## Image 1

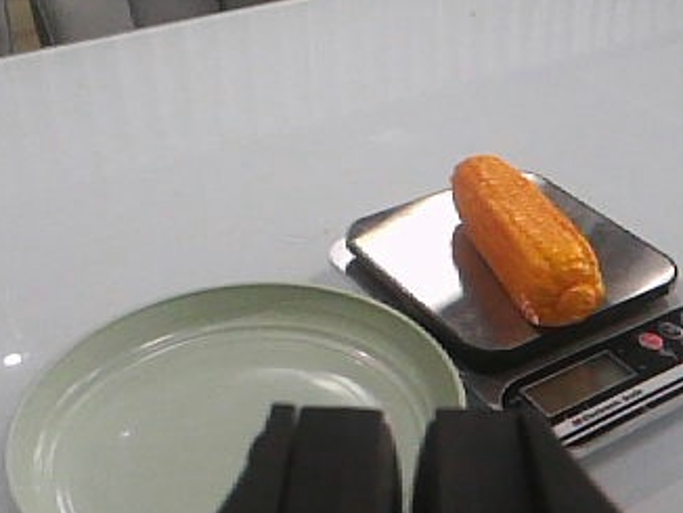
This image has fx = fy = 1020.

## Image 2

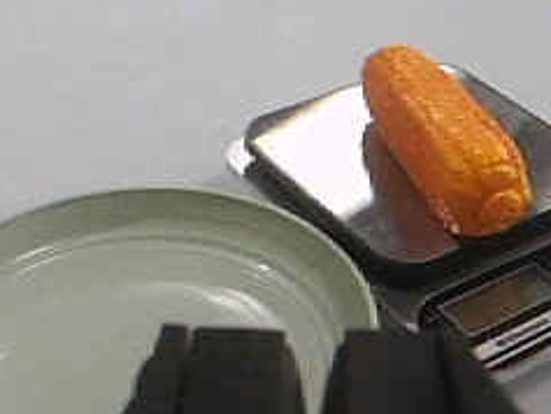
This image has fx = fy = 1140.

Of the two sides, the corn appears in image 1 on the right.
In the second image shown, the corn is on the right.
